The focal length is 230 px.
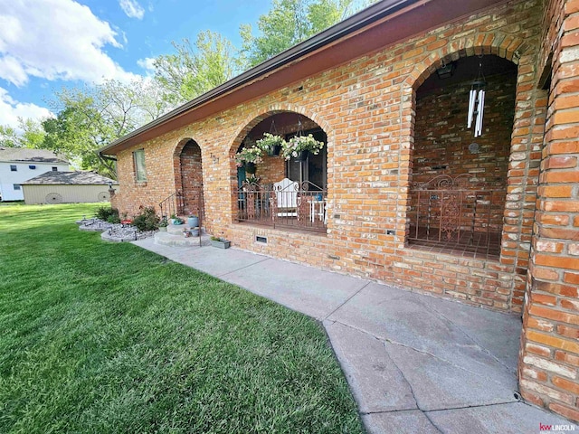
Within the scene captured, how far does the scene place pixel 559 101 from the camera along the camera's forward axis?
48.8 inches

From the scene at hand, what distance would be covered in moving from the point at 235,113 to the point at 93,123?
23.8 m

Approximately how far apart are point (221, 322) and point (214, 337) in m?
0.25

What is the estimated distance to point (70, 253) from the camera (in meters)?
4.89

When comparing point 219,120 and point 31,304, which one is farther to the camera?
point 219,120

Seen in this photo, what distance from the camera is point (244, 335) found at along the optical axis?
206 centimetres

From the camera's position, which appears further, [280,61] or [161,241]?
[161,241]

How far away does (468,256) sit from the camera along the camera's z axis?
2.65 m

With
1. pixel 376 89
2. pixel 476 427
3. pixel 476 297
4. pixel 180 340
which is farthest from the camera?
pixel 376 89

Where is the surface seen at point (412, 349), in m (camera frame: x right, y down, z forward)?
(1.01, 1.08, 1.90)

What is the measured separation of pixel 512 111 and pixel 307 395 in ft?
16.1

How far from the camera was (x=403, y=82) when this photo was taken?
9.21ft

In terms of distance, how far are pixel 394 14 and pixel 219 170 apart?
4.11 m

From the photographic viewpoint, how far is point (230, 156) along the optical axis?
5078 mm

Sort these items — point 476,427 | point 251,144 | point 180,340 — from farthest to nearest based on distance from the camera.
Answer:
point 251,144, point 180,340, point 476,427

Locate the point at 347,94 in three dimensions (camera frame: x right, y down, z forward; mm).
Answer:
(818, -1719, 3262)

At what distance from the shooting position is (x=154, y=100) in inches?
767

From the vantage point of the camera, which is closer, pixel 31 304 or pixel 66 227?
pixel 31 304

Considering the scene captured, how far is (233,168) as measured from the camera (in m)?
5.18

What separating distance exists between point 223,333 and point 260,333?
328mm

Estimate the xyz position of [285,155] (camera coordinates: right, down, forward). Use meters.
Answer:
(-0.08, -1.23, 4.61)

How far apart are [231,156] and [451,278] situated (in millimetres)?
4449

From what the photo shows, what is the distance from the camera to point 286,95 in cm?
400
